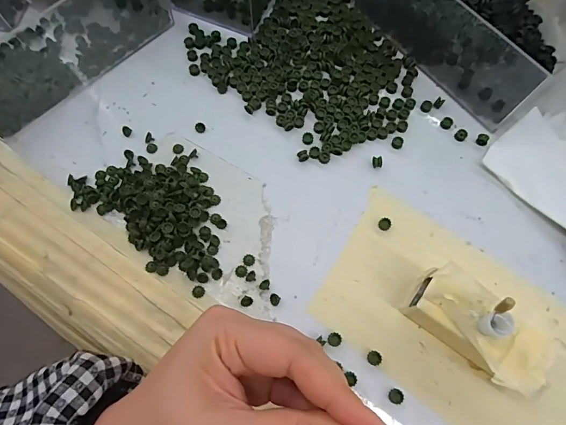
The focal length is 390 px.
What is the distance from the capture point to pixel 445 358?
0.826 feet

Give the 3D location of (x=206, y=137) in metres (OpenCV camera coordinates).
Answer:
(-0.061, -0.059, 0.305)

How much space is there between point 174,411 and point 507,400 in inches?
8.24

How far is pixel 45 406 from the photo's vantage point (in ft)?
0.558

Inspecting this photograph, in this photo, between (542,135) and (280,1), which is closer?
(542,135)

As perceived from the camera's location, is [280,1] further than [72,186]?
Yes

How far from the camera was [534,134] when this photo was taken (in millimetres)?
296

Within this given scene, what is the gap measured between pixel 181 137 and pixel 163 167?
2.9cm

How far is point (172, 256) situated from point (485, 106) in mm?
270

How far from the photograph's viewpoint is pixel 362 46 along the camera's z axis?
327mm

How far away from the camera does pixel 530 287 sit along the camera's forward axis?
26.8 cm

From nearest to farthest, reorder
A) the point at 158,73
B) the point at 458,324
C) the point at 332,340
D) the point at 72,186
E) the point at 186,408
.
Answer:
the point at 186,408
the point at 458,324
the point at 332,340
the point at 72,186
the point at 158,73

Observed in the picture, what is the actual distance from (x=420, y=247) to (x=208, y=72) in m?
0.218

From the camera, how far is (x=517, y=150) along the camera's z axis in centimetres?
29.4

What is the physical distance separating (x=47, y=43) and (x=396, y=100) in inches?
11.66

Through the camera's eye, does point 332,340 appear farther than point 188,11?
No

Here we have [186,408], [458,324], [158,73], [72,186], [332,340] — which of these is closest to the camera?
[186,408]

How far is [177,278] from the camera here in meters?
0.266

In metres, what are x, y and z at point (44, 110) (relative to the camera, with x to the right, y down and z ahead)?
(-0.189, -0.081, 0.307)

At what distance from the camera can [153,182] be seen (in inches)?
11.21

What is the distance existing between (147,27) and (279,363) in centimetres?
30.2

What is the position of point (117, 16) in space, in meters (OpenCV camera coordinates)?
(-0.145, -0.171, 0.339)

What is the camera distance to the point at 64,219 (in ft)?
0.903
